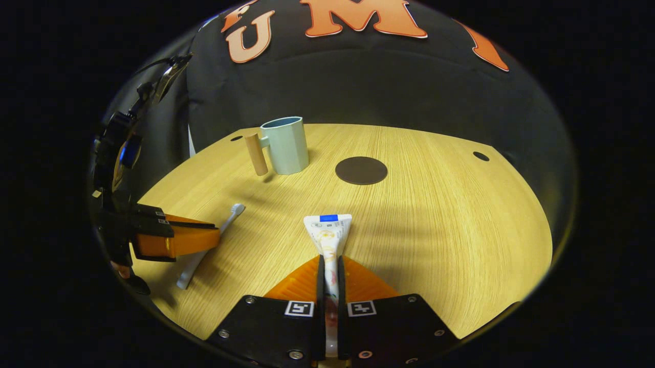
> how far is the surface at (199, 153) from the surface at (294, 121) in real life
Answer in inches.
~20.4 in
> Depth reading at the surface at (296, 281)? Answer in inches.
~3.7 in
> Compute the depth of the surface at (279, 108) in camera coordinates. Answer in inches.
~20.4 in
